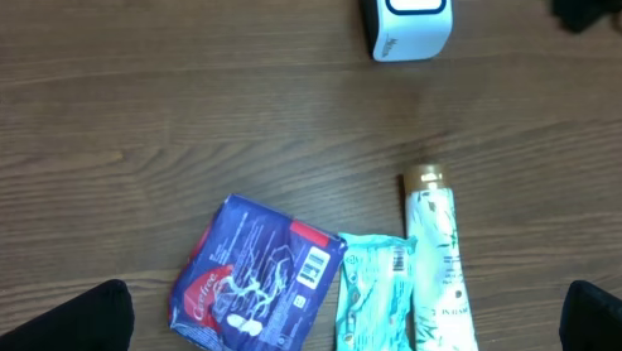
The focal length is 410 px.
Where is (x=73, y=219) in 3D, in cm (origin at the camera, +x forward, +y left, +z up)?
(40.9, 22.7, -4.1)

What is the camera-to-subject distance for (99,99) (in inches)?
17.45

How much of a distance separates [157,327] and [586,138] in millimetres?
538

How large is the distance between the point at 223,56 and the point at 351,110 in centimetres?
15.9

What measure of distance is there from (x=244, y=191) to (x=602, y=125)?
46.3 centimetres

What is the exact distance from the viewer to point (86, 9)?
1.537 ft

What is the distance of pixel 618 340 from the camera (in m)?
0.069

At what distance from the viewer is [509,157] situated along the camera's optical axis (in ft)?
1.567

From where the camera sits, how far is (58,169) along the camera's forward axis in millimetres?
420

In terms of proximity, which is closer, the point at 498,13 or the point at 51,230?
the point at 51,230

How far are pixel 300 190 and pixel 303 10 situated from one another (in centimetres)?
22.6

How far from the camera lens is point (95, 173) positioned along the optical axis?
0.423m

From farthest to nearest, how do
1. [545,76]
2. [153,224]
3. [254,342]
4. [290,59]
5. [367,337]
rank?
[545,76] → [290,59] → [153,224] → [367,337] → [254,342]

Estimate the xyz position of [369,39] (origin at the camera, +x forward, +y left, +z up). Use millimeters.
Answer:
(498, -72, 168)

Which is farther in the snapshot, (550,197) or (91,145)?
(550,197)

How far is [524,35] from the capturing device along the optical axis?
528mm

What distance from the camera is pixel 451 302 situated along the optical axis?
38.6cm

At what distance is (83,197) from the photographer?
0.415 m

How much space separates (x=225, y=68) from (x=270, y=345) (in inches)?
11.61

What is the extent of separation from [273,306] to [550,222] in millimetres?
336

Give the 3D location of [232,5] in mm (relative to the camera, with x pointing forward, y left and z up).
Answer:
(491, 93, 204)

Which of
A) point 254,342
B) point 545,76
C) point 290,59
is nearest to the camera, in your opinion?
point 254,342
